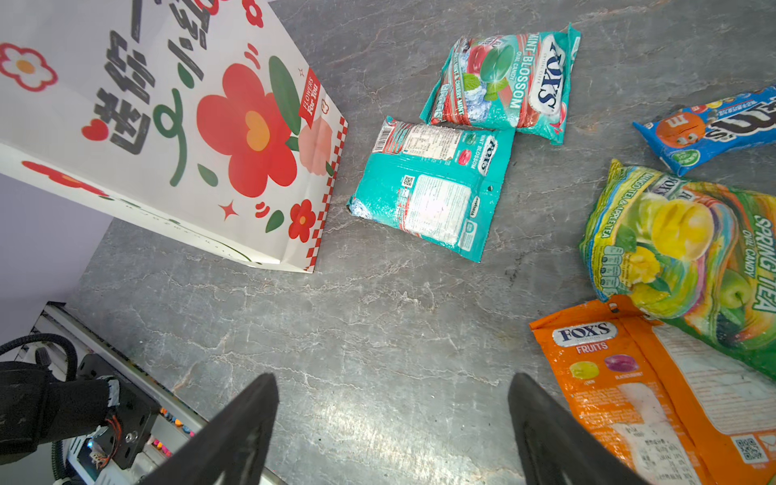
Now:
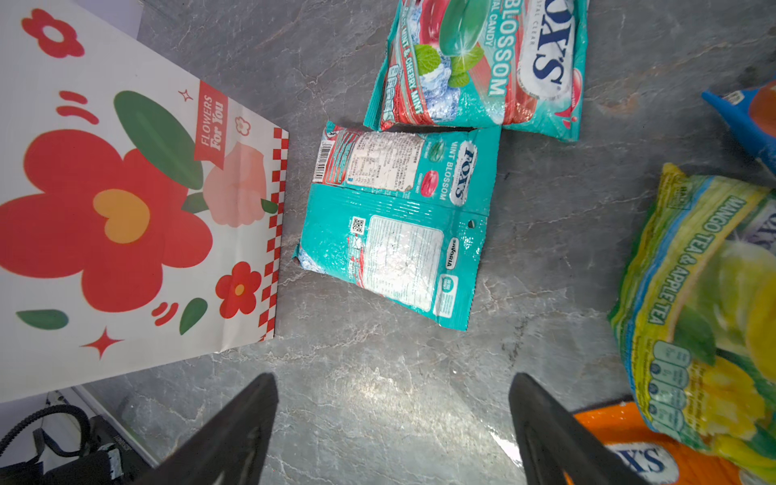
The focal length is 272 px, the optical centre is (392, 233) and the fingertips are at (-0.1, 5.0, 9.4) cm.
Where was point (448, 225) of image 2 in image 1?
[475, 185]
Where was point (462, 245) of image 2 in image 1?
[482, 202]
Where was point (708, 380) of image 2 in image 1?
[632, 259]
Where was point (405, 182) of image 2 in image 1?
[448, 154]
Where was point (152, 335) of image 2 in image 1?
[252, 222]
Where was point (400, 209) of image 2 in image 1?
[442, 171]
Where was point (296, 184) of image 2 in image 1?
[350, 160]
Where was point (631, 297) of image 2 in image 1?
[592, 228]
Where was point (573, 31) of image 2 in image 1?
[562, 81]
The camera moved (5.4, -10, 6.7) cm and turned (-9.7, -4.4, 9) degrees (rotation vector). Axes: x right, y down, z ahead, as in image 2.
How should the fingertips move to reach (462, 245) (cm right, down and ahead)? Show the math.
Same point in image 1: (482, 202)
Lens distortion: small
Without the rotation = (482, 202) rotated by (9.7, 4.4, -9) degrees = (500, 136)
Parallax in y = 136 - 245 = -109 px
Pixels from centre = 136 - 233 = -97 px
Depth = (focal length * move down - pixels from centre * move ahead) / parallax = (272 * (-10) - (-97) * 6.7) / (-109) = (-2720 - (-649.9)) / (-109) = -2070.1 / (-109) = 19.0 cm
Right of the camera = (x - centre x) * depth / focal length = (462 - 392) * 19.0 / 272 = 4.9 cm
Down from the camera = (y - centre y) * depth / focal length = (245 - 233) * 19.0 / 272 = 0.8 cm
Offset = (right, down, depth) - fingertips = (4.9, 0.8, 19.0) - (-0.1, 5.0, 9.4) = (5.0, -4.2, 9.6) cm
Between the fingers? no
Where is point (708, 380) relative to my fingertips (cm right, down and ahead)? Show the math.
Same point in image 1: (632, 259)
Lens distortion: small
Without the rotation = (632, 259) rotated by (9.7, 4.4, -9) degrees = (672, 170)
Parallax in y = 170 - 380 = -210 px
Pixels from centre = 170 - 233 = -63 px
Depth = (focal length * move down - pixels from centre * move ahead) / parallax = (272 * (-10) - (-63) * 6.7) / (-210) = (-2720 - (-422.1)) / (-210) = -2297.9 / (-210) = 10.9 cm
Right of the camera ≈ 12.7 cm
Down from the camera ≈ 5.5 cm
Offset = (right, down, depth) - fingertips = (12.7, 5.5, 10.9) - (-0.1, 5.0, 9.4) = (12.8, 0.5, 1.5) cm
Between the fingers? no
